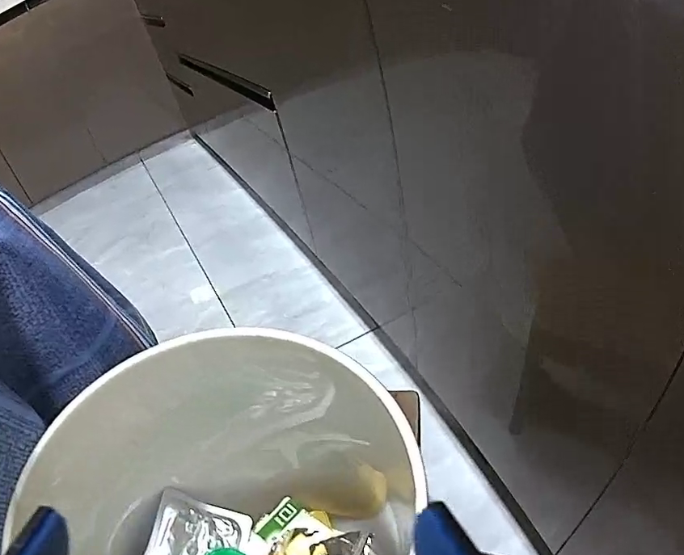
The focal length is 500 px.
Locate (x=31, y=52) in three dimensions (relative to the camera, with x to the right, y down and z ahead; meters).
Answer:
(-0.931, -0.792, 1.267)

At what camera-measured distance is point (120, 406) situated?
0.240m

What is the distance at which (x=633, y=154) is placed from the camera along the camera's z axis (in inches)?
9.17

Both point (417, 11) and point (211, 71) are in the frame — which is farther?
point (211, 71)

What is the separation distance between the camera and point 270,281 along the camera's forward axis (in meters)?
1.022

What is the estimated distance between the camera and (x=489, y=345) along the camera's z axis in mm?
484

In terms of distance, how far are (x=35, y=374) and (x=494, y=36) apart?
34.7 cm

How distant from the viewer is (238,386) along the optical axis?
263 millimetres

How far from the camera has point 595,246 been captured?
0.293 metres

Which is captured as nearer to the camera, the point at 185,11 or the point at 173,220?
the point at 185,11

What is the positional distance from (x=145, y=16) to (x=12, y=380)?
148.6 centimetres

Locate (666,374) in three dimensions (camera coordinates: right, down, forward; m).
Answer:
(0.209, 0.047, 0.263)

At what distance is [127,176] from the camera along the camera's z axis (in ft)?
5.244

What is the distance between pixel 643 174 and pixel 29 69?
66.13 inches

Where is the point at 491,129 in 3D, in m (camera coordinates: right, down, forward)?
(0.111, -0.109, 0.341)

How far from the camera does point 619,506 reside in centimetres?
34.3

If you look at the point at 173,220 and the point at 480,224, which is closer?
the point at 480,224

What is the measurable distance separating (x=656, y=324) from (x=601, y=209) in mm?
75

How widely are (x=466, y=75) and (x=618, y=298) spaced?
18.0cm

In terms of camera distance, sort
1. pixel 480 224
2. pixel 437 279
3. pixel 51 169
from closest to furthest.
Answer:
pixel 480 224
pixel 437 279
pixel 51 169

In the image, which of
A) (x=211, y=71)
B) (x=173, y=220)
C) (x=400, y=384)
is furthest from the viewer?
(x=173, y=220)

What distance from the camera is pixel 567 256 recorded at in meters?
0.323

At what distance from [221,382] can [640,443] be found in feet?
0.976
